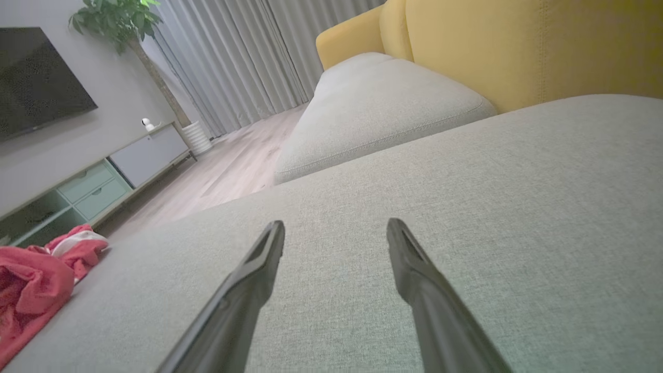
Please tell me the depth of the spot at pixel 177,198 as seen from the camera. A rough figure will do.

2.0 m

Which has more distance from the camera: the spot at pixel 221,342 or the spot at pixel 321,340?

the spot at pixel 321,340

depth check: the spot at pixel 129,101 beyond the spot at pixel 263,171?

yes

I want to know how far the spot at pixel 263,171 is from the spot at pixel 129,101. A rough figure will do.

2.1 m

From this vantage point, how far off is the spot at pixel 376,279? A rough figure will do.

0.2 m

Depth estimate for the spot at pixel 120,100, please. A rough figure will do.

2.6 m

